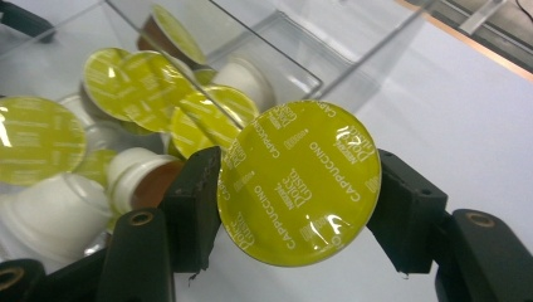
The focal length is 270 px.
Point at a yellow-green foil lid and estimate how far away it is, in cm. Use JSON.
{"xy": [301, 179], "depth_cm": 7.9}
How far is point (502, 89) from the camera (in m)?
0.304
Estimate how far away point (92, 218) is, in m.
0.148
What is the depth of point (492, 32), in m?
0.344
